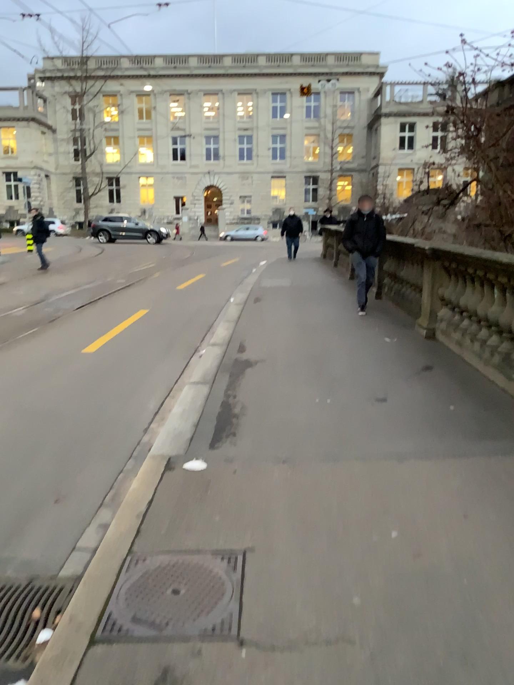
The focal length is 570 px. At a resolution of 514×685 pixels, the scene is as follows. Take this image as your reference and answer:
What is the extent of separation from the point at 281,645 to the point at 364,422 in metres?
2.23

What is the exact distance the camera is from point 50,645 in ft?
6.81

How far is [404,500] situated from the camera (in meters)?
2.96

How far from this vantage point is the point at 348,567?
2404 mm

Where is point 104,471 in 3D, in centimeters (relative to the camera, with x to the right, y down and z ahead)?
(-96, 86, 359)

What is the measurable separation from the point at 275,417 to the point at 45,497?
168 cm

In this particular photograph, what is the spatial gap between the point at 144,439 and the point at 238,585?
1.96 meters

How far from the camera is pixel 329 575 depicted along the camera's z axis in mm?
2352

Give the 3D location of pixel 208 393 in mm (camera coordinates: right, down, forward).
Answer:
(-396, 492, 4766)

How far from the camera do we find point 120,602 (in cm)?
222

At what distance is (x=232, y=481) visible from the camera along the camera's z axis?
3.22 meters

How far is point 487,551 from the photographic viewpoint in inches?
98.3

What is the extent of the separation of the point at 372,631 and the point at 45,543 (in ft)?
5.45

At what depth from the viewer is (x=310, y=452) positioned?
11.8ft

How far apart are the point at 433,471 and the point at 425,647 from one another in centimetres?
144

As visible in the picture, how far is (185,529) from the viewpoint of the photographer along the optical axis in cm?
271

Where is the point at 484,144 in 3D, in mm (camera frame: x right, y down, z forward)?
(1747, -1456, 4328)
